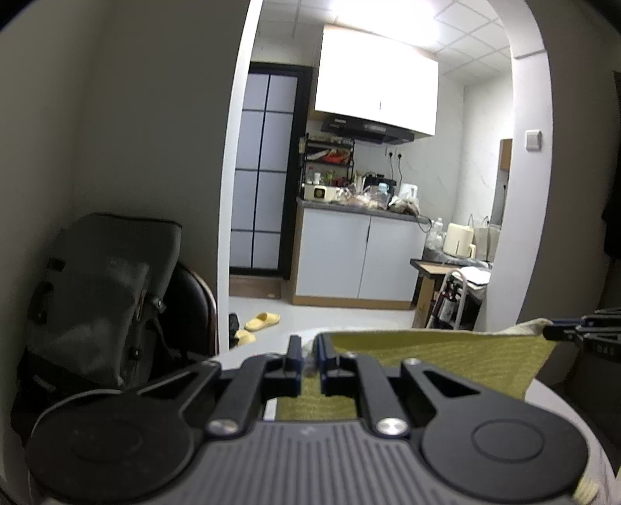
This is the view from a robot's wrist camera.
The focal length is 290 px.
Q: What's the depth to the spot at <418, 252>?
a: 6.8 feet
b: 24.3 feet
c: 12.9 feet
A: a
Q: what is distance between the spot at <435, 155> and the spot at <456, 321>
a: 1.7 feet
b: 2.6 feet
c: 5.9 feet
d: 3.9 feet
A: c
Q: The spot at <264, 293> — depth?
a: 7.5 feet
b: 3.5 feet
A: a
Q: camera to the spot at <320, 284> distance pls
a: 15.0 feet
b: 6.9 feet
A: b
